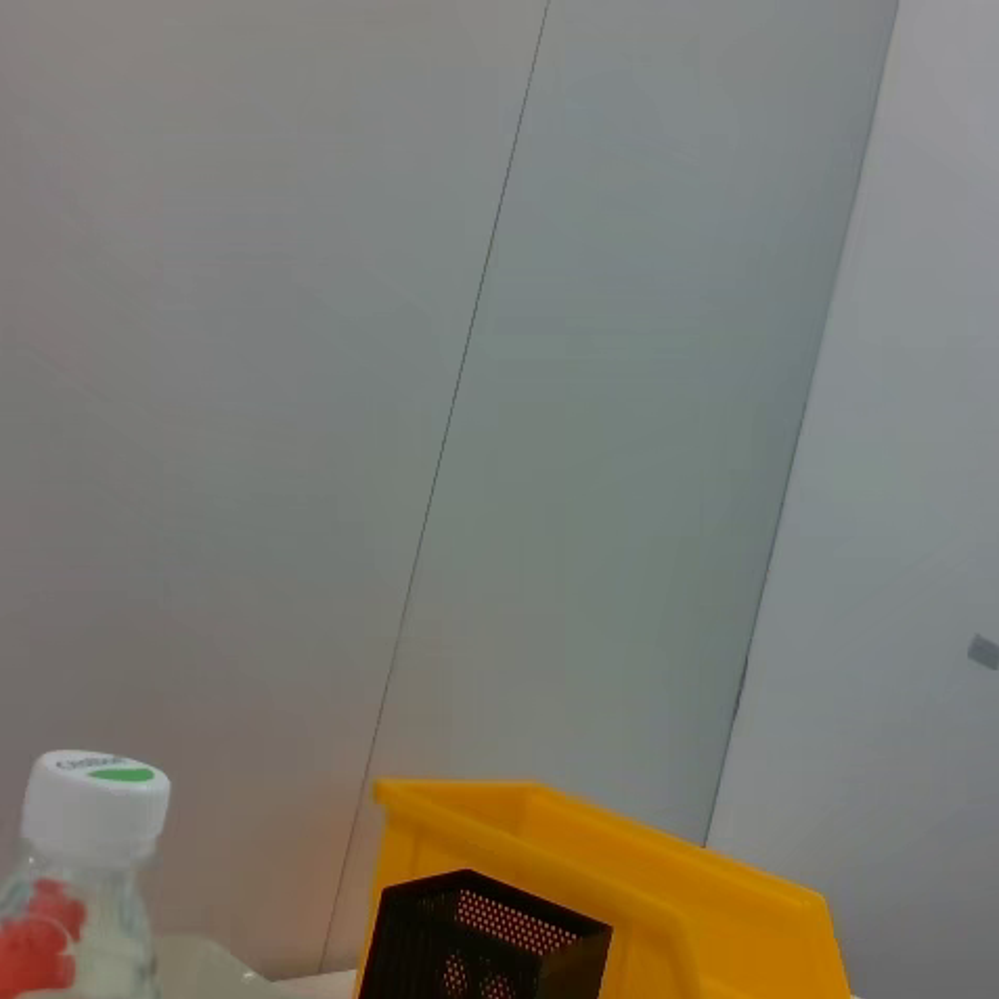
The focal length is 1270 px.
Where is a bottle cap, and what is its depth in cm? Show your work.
Pixel: (93, 811)
Edge pixels: (25, 795), (163, 823)
Span in the image = sqrt((163 - 25)^2 + (823 - 795)^2) = 141 px
Actual span ≈ 3.1 cm
Depth = focal length * actual span / span in the image = 1270 * 3.1 / 141 = 27.9 cm
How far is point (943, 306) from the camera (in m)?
1.070
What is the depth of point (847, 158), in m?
1.059
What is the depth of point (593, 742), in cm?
89.8
